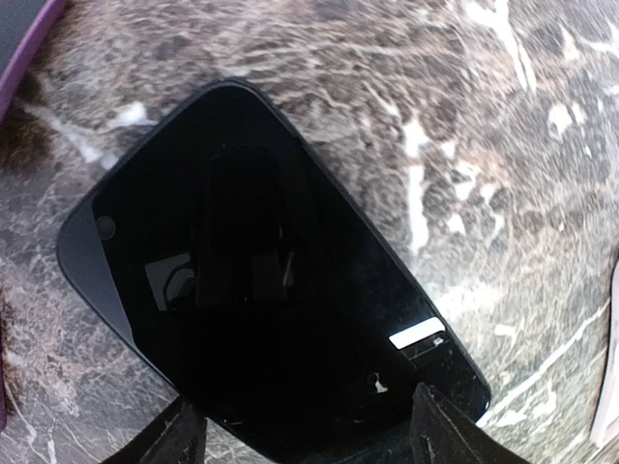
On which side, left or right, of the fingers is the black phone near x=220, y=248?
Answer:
left
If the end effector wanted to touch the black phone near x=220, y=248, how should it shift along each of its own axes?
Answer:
0.023 m left, 0.049 m up, 0.012 m forward
